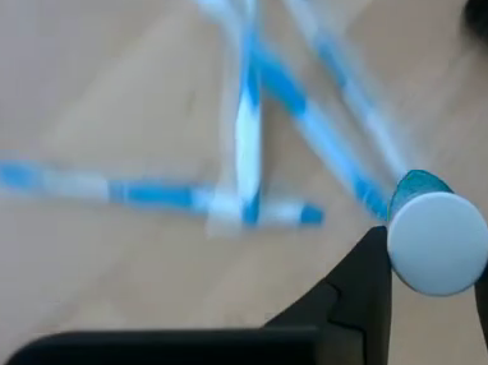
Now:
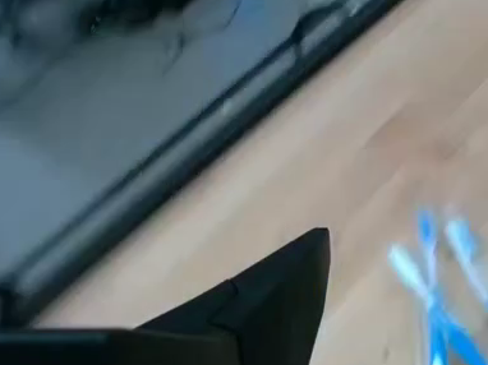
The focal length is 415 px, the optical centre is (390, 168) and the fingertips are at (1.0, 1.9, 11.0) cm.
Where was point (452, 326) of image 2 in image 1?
[269, 62]
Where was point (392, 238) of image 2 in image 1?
out of view
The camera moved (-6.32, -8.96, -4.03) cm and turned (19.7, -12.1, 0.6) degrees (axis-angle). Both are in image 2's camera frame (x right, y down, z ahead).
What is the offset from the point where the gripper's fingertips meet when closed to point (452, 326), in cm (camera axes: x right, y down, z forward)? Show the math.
Match in image 1: (269, 62)
Lens distortion: small
Without the rotation = (269, 62) rotated by (-19.7, 12.1, -0.6) degrees = (362, 209)
Shift in y = 209 - 326 = -117 px
Pixels from centre = 209 - 168 = 41 px
Depth = (focal length * move down - pixels from centre * move ahead) / shift = (415 * (-8.96) - 41 * (-4.03)) / (-117) = (-3718.4 - (-165.23)) / (-117) = -3553.17 / (-117) = 30.4 cm
Right of the camera = (x - centre x) * depth / focal length = (452 - 390) * 30.4 / 415 = 4.5 cm
Down from the camera = (y - centre y) * depth / focal length = (326 - 168) * 30.4 / 415 = 11.6 cm
From the fingertips = (right, down, depth) - fingertips = (4.5, 11.6, 30.4) - (1.0, 1.9, 11.0) = (3.5, 9.7, 19.4) cm
Would the fingertips close on that exact spot? no
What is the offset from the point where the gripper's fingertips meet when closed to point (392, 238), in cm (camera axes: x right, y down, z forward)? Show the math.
Match in image 1: out of view, so can't triangulate
Depth ≈ 34.8 cm
Right of the camera = (x - centre x) * depth / focal length = (392 - 390) * 34.8 / 415 = 0.2 cm
Down from the camera = (y - centre y) * depth / focal length = (238 - 168) * 34.8 / 415 = 5.9 cm
From the fingertips = (right, down, depth) - fingertips = (0.2, 5.9, 34.8) - (1.0, 1.9, 11.0) = (-0.8, 4.0, 23.8) cm
Would the fingertips close on that exact spot? no
